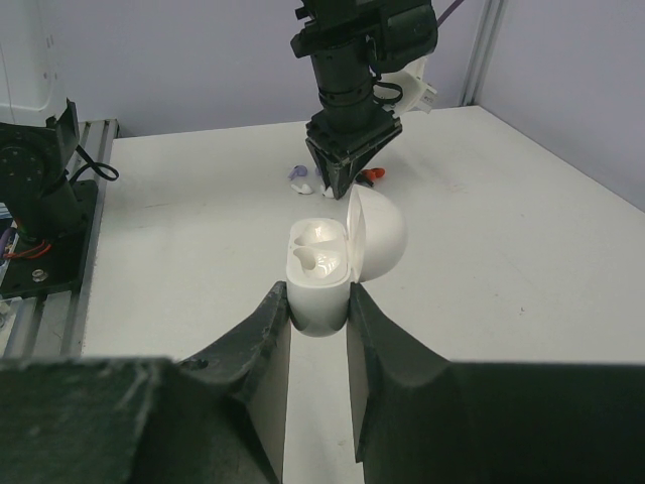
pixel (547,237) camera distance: 0.487 m.
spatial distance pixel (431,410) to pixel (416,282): 0.379 m.
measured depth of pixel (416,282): 0.415 m.
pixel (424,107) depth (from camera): 0.480 m.
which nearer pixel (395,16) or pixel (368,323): Pixel (368,323).
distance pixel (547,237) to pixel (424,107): 0.223 m.
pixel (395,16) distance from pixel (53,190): 0.378 m.
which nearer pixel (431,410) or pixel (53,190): Pixel (431,410).
